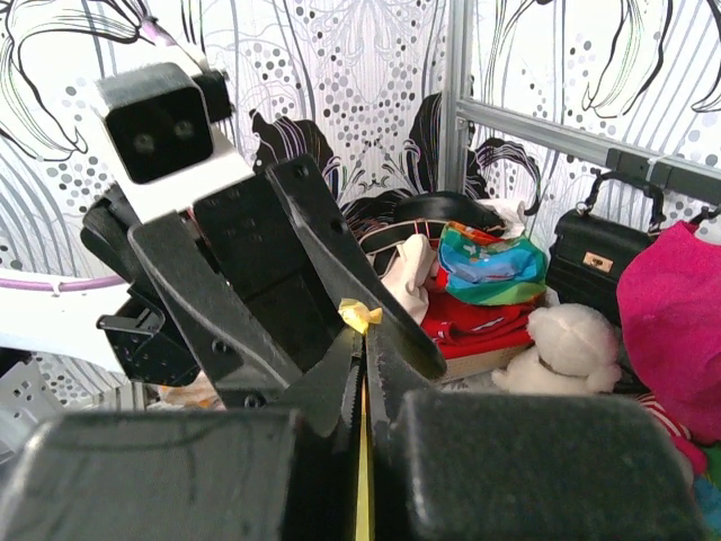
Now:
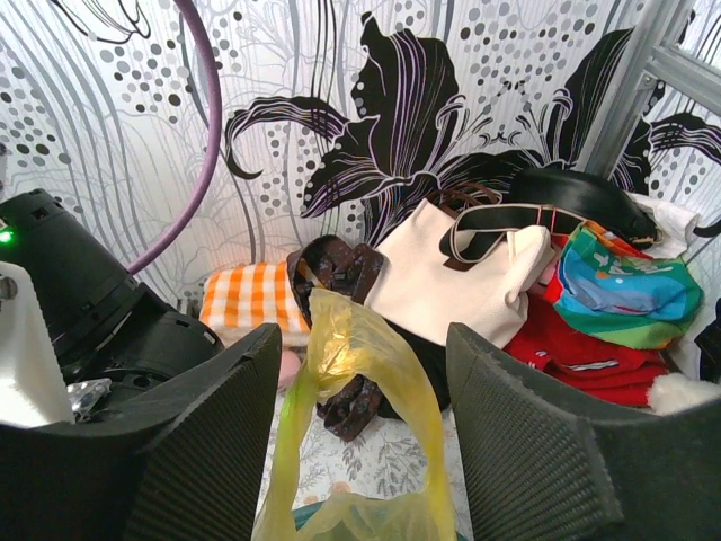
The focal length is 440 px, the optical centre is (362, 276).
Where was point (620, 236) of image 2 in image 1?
[476, 228]
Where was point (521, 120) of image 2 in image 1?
[385, 167]
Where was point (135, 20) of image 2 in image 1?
[75, 141]
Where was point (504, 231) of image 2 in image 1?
[394, 246]
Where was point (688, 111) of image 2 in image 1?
[492, 136]
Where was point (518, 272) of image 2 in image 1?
[410, 268]
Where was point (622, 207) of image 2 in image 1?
[472, 208]
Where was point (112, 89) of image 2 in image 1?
[57, 198]
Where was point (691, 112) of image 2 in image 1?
[494, 136]
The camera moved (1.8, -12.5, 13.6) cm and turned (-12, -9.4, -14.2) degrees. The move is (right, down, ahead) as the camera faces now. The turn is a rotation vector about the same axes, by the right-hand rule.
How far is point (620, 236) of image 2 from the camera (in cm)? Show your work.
Same point in image 1: (476, 228)
Lens distortion: small
Without the rotation = (476, 228) rotated by (12, 9.4, 14.2) degrees = (585, 169)
Parallax in y = 169 - 236 = -67 px
Pixels from centre = 169 - 276 = -107 px
Depth = (focal length * move down - pixels from centre * move ahead) / parallax = (440 * (-12.5) - (-107) * 13.6) / (-67) = (-5500 - (-1455.2)) / (-67) = -4044.8 / (-67) = 60.4 cm
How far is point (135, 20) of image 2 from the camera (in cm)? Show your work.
Same point in image 1: (75, 141)
Lens distortion: small
Without the rotation = (75, 141) rotated by (12, 9.4, 14.2) degrees = (197, -12)
Parallax in x = 197 - 135 = 62 px
Pixels from centre = 197 - 362 = -165 px
Depth = (focal length * move right - pixels from centre * move ahead) / parallax = (440 * 1.8 - (-165) * 13.6) / 62 = (792 - (-2244)) / 62 = 3036 / 62 = 49.0 cm
